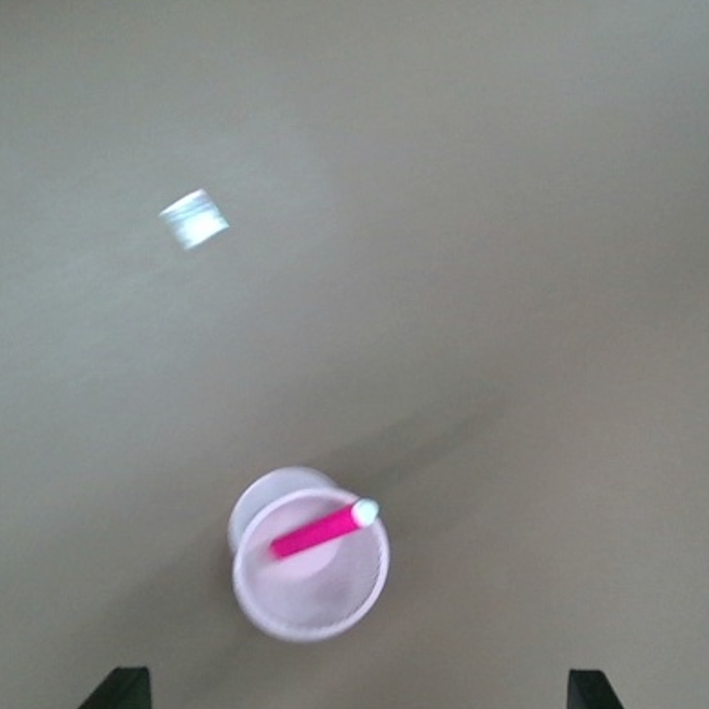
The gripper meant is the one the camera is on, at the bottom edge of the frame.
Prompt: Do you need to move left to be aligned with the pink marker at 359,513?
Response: Yes.

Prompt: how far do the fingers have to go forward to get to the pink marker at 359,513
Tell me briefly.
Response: Looks like 9.7 inches.

